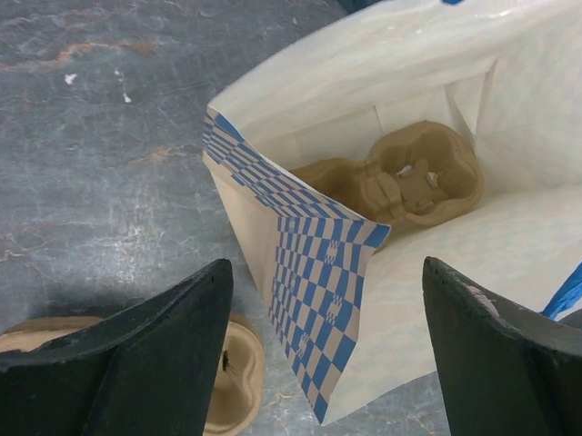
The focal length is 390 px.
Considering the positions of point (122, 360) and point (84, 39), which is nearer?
point (122, 360)

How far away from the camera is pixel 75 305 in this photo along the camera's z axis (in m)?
0.381

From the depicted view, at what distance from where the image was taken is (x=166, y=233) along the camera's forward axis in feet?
1.283

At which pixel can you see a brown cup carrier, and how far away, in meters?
(394, 182), 0.376 meters

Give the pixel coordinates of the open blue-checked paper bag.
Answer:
(321, 272)

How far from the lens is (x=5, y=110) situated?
360 millimetres

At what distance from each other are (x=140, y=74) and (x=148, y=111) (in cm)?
3.4

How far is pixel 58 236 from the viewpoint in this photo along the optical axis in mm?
374

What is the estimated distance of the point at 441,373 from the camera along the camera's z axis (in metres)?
0.121

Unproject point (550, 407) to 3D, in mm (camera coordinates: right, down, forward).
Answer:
(42, 31, 59)

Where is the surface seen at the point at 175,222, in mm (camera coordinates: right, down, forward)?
(-110, 4, 392)

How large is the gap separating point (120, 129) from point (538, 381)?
38.7 cm

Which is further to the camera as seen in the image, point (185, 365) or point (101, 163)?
point (101, 163)

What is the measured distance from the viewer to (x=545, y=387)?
2.39 inches

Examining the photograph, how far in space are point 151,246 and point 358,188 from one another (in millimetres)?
205

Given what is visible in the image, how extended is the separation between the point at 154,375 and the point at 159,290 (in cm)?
32.3

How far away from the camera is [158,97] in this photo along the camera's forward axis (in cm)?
38.1

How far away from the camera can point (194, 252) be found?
0.397m

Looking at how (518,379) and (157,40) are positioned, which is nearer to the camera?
(518,379)
